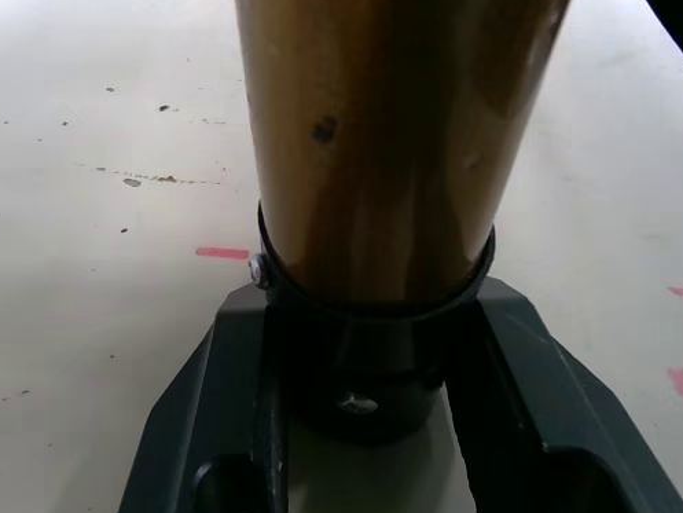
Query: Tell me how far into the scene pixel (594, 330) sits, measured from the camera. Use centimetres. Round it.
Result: 11
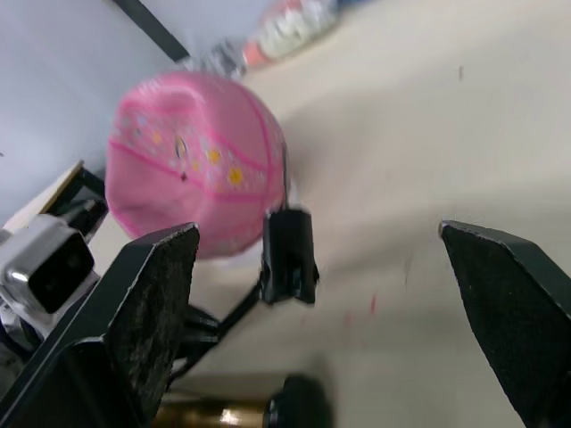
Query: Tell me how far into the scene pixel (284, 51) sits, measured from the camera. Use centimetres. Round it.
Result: 60
